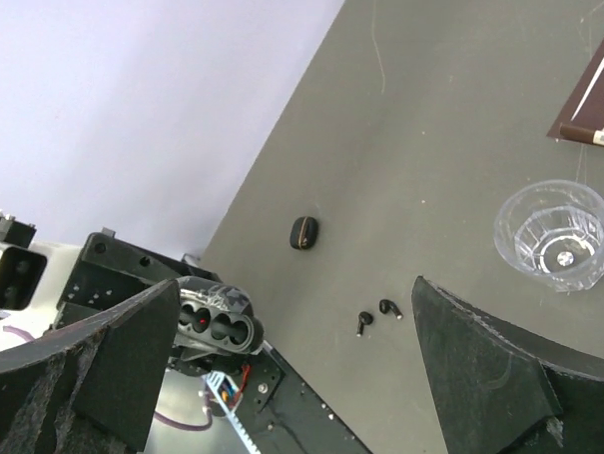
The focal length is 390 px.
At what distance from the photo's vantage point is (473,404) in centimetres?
9.7

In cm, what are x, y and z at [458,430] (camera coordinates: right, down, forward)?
(4.3, 5.6, 10.5)

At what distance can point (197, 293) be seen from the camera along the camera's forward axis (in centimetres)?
23.8

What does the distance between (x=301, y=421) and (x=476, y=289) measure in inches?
10.94

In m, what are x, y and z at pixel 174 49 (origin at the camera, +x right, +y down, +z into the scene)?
(-0.226, -0.314, 0.697)

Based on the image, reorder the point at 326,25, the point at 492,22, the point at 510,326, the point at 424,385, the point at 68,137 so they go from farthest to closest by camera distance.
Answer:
1. the point at 326,25
2. the point at 68,137
3. the point at 492,22
4. the point at 424,385
5. the point at 510,326

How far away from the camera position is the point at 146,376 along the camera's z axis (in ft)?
0.38

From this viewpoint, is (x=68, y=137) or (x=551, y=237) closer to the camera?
(x=551, y=237)

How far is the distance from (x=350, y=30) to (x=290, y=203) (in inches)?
14.11

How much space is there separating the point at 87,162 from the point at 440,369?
71.7 cm

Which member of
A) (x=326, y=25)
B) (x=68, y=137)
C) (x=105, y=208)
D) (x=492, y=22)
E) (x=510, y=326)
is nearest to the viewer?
(x=510, y=326)

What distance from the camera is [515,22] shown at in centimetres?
50.9

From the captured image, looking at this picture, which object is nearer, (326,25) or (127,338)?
(127,338)

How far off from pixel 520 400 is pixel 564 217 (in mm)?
373

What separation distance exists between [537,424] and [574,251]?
0.36 meters

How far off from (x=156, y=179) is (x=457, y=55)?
56.3 cm

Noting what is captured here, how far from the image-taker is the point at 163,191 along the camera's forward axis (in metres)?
0.77

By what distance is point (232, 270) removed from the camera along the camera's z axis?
0.72m

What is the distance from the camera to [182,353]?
30.4 centimetres

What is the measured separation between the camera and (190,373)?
0.54 metres

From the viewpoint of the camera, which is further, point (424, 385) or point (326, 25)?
point (326, 25)

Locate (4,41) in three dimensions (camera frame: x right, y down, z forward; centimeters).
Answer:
(-42.9, -26.7, 56.9)

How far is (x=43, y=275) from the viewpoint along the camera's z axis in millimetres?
278
